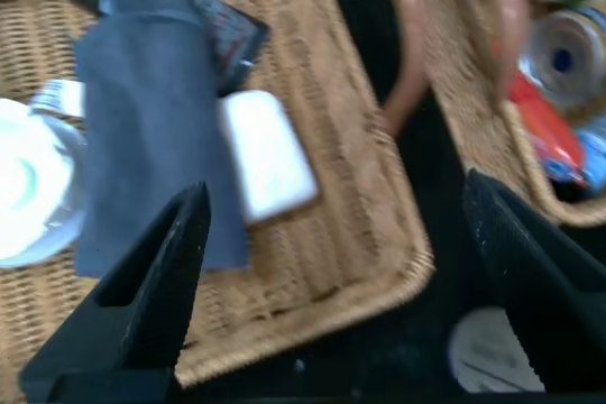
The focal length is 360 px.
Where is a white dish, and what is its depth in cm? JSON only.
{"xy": [6, 181], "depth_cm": 22.4}
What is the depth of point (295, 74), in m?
0.28
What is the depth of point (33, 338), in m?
0.23
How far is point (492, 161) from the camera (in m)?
0.25
